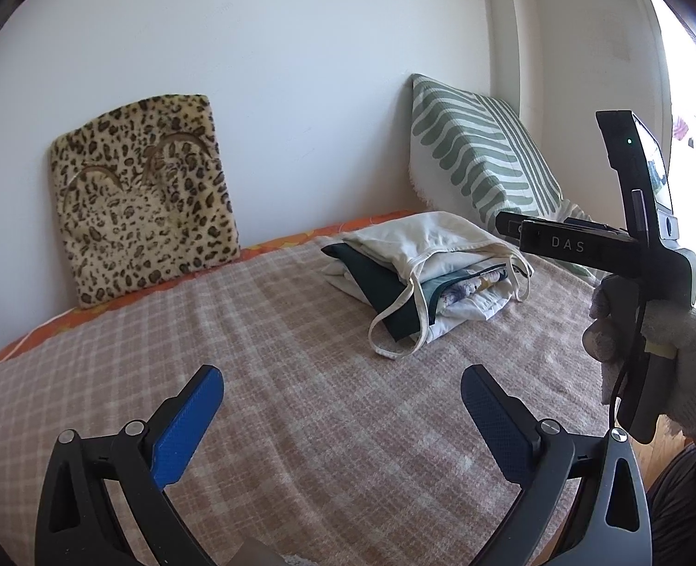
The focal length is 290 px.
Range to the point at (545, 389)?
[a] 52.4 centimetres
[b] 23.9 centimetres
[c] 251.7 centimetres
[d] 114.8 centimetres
b

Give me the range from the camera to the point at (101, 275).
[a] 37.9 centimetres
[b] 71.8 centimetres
a

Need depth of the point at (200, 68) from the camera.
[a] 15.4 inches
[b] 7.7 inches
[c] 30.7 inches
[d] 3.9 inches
a

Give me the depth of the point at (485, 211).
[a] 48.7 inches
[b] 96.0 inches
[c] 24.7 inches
c

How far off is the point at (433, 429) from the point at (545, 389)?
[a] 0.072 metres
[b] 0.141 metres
b

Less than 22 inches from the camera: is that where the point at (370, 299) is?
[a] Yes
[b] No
a

